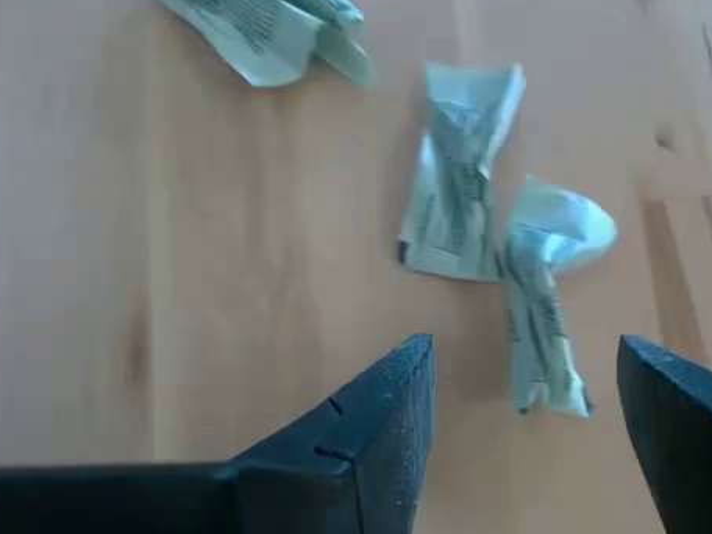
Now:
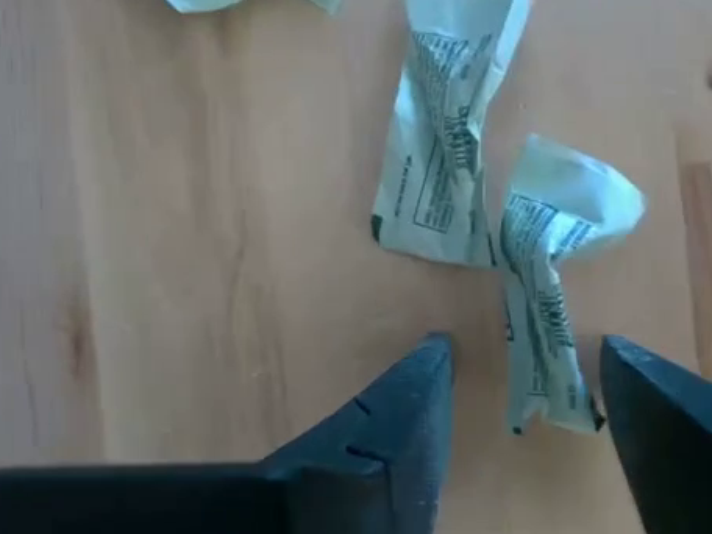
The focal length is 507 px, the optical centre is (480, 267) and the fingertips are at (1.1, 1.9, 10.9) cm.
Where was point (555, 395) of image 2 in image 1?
[553, 382]
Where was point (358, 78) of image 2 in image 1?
[388, 138]
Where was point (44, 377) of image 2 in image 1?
[104, 386]
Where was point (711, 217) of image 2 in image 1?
[668, 243]
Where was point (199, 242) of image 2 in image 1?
[250, 268]
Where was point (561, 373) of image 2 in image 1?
[557, 361]
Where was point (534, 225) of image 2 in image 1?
[532, 243]
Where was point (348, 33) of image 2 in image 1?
[381, 105]
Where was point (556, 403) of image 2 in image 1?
[554, 388]
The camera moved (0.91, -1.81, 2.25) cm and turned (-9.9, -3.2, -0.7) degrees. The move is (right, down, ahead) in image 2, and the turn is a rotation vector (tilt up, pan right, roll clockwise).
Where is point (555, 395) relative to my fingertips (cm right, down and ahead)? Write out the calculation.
In image 1: (553, 382)
Lens distortion: small
With the camera's turn undone = (553, 382) rotated by (9.9, 3.2, 0.7) degrees = (579, 294)
Shift in y = 294 − 395 = -101 px
Pixels from centre = 294 − 267 = 27 px
Depth = (focal length × move down − pixels from centre × move ahead) / shift = (507 × (-1.81) − 27 × 2.25) / (-101) = (-917.67 − 60.75) / (-101) = -978.42 / (-101) = 9.7 cm
Right of the camera = (x − centre x) × depth / focal length = (555 − 480) × 9.7 / 507 = 1.4 cm
Down from the camera = (y − centre y) × depth / focal length = (395 − 267) × 9.7 / 507 = 2.4 cm
From the fingertips = (right, down, depth) − fingertips = (1.4, 2.4, 9.7) − (1.1, 1.9, 10.9) = (0.3, 0.5, -1.2) cm
Would closing now pinch that exact spot? yes
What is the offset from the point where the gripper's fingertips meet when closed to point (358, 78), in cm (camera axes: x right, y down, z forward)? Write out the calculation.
In image 1: (388, 138)
Lens distortion: small
With the camera's turn undone = (388, 138) rotated by (9.9, 3.2, 0.7) degrees = (414, 40)
Shift in x = 414 − 358 = 56 px
Pixels from centre = 414 − 480 = -66 px
Depth = (focal length × move right − pixels from centre × move ahead) / shift = (507 × 0.91 − (-66) × 2.25) / 56 = (461.37 − (-148.5)) / 56 = 609.87 / 56 = 10.9 cm
Right of the camera = (x − centre x) × depth / focal length = (358 − 480) × 10.9 / 507 = -2.6 cm
Down from the camera = (y − centre y) × depth / focal length = (78 − 267) × 10.9 / 507 = -4.1 cm
From the fingertips = (right, down, depth) − fingertips = (-2.6, -4.1, 10.9) − (1.1, 1.9, 10.9) = (-3.7, -6.0, 0.0) cm
Would closing now pinch that exact spot? no
